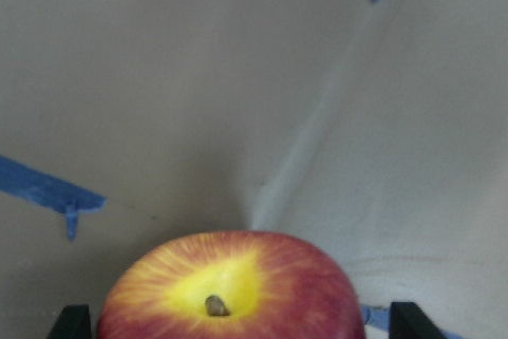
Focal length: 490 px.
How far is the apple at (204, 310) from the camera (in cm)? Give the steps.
True span ≈ 6.8 cm
Edges: (102, 310), (358, 310)
Span in pixels = 358 - 102 = 256 px
Depth = focal length × true span / span in pixels = 490 × 6.8 / 256 = 13.0 cm
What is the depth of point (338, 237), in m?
0.184
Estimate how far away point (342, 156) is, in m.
0.175
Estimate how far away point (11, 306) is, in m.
0.154
